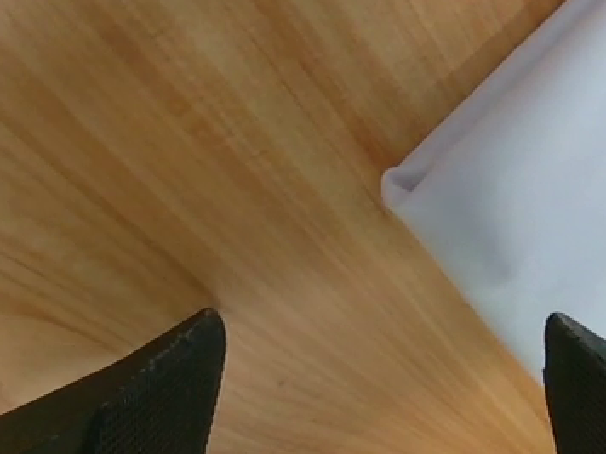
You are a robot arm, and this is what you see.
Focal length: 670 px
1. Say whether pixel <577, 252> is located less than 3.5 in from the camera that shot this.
No
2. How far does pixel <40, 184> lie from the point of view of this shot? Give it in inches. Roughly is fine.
5 in
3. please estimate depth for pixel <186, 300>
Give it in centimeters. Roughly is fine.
15 cm
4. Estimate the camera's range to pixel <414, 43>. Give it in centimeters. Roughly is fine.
14 cm
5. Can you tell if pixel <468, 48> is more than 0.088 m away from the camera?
Yes
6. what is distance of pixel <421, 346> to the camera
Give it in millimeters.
179 mm
